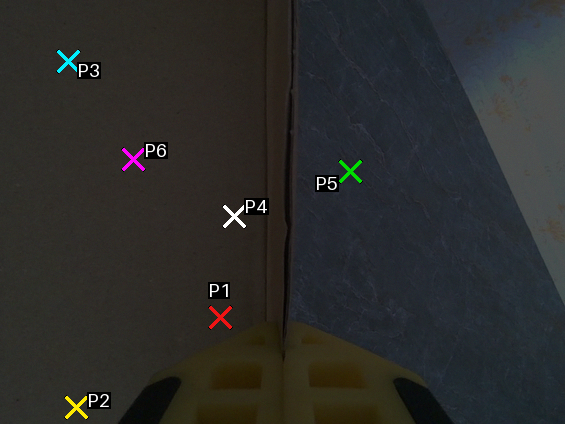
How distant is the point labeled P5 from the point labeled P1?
In the real scene, the point labeled P1 and the point labeled P5 are separated by 137 mm, point to point.
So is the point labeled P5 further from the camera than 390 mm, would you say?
no
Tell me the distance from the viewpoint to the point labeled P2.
The estimated depth of the point labeled P2 from the camera is 139 mm.
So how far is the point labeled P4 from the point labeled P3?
distance from the point labeled P4 to the point labeled P3 is roughly 102 mm
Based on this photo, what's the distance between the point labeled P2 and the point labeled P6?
Taking depth into account, the point labeled P2 and the point labeled P6 are 106 mm apart.
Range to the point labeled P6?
The distance from the camera to the point labeled P6 is 158 mm.
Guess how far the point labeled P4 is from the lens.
The point labeled P4 has a depth from the camera of 172 mm.
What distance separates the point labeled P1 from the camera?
Judging by eye, the point labeled P1 is 164 mm from the camera.
